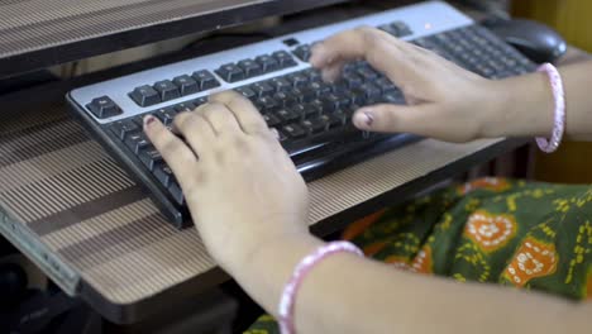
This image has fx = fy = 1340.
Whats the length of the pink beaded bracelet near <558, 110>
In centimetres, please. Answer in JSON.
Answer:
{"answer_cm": 5.6}
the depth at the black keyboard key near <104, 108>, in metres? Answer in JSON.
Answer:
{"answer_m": 0.827}
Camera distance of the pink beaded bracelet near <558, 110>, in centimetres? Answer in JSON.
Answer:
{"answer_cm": 88.8}
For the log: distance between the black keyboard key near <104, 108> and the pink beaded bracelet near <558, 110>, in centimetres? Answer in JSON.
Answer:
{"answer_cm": 29.7}
